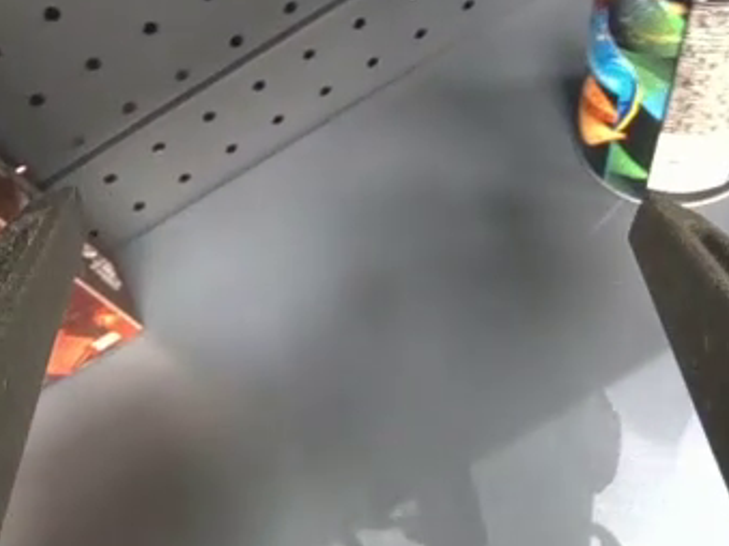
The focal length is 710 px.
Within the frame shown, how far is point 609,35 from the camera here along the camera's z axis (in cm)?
22.2

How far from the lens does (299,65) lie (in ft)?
0.960

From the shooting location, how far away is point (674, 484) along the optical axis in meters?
0.230

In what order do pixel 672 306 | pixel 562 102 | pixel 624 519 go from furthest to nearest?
pixel 562 102
pixel 624 519
pixel 672 306

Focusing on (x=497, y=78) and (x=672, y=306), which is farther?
(x=497, y=78)

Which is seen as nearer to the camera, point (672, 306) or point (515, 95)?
point (672, 306)

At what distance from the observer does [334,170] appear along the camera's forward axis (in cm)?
31.2

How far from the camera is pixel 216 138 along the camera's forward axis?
0.987 feet

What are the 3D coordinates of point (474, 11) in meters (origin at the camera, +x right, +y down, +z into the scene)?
(0.048, -0.115, 0.316)

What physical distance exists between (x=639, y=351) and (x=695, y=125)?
76 millimetres

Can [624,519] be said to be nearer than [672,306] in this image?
No

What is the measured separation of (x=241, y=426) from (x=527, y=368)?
106mm

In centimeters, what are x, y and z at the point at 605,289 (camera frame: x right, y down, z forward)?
(8.5, 0.5, 26.3)

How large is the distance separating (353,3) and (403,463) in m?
0.176

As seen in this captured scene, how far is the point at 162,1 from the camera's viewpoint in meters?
0.242

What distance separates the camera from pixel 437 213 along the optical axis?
0.292 meters

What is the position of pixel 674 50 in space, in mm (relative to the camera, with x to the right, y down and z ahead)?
(85, -62, 205)

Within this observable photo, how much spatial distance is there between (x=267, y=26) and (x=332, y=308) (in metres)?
0.112

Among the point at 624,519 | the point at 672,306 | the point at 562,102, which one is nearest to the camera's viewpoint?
the point at 672,306

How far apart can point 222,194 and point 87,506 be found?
14.2cm

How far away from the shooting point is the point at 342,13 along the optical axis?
0.284m

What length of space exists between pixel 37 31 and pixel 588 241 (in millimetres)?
208

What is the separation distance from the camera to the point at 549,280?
26.9cm
